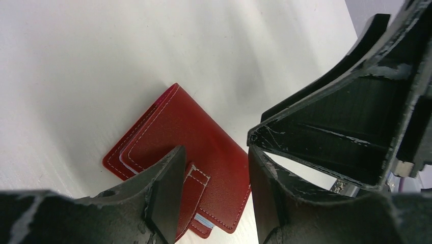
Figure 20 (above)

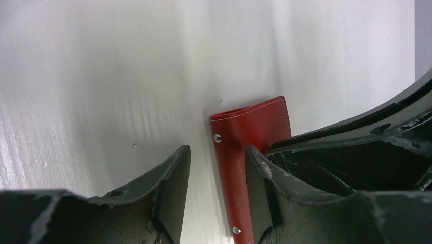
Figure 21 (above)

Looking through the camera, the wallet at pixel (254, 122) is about 0.16 m away.
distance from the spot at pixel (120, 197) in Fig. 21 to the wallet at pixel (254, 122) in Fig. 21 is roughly 0.11 m
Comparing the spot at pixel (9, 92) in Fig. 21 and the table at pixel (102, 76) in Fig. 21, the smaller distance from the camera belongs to the spot at pixel (9, 92) in Fig. 21.
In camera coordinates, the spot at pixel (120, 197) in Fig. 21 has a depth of 0.07 m.
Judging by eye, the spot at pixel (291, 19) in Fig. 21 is 0.21 m from the camera.
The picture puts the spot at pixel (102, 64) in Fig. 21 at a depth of 0.12 m.
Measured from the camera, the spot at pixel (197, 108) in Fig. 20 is 0.17 m away.
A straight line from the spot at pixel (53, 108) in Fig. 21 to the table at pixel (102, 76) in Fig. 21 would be 0.03 m long.
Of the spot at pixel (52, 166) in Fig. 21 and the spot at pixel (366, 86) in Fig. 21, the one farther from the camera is the spot at pixel (366, 86) in Fig. 21.
